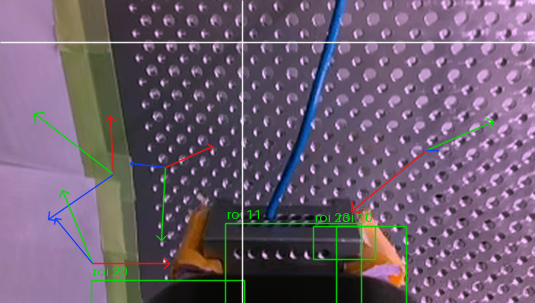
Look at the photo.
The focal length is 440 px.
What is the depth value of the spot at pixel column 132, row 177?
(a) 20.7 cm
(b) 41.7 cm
b
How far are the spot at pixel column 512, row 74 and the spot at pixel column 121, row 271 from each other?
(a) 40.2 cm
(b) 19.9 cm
a
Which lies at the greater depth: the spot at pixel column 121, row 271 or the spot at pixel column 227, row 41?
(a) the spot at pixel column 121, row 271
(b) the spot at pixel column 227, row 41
a
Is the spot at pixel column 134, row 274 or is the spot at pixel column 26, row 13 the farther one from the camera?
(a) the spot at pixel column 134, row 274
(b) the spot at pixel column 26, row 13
a
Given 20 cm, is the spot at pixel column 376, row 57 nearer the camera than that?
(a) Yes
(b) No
b
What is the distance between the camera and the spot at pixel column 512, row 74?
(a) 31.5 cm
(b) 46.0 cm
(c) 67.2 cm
a
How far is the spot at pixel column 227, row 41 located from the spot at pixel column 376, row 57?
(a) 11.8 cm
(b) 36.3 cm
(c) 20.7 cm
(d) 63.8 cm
a
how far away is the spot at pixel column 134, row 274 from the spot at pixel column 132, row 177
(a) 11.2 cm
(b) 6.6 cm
a
